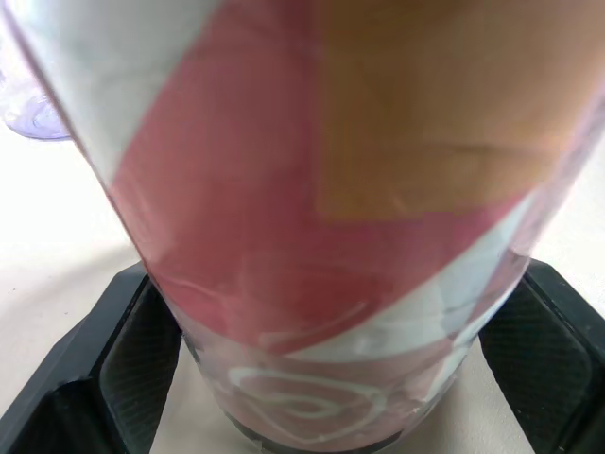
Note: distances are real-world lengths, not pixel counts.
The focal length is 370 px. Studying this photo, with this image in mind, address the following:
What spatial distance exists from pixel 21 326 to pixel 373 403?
0.344ft

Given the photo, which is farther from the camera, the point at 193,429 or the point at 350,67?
the point at 193,429

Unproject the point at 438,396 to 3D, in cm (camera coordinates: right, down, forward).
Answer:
(2.8, 3.5, 7.6)

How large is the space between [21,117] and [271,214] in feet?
0.604

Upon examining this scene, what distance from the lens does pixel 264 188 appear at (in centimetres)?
4.4

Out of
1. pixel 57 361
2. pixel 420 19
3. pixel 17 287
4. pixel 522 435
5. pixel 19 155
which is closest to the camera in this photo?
pixel 420 19

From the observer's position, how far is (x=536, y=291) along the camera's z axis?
68 millimetres

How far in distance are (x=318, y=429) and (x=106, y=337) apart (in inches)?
1.52

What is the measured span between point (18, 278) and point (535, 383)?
146 millimetres

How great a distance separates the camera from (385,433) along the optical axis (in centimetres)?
6.9

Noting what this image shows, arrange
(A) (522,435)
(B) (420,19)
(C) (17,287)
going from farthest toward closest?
(C) (17,287)
(A) (522,435)
(B) (420,19)

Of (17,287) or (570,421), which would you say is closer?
(570,421)

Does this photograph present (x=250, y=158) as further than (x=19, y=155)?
No

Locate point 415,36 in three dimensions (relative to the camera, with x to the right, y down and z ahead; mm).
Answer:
(11, -19, 37)

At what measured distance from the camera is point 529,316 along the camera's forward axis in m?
0.068

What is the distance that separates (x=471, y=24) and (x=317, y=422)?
0.060 metres

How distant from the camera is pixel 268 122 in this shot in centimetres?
4.1

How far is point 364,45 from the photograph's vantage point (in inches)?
1.47

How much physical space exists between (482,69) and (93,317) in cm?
7.0

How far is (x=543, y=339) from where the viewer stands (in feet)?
0.212

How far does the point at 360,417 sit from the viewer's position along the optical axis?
61 mm

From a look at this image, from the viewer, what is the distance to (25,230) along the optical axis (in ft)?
0.445

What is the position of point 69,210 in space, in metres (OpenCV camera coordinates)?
(-0.091, -0.006, 0.143)
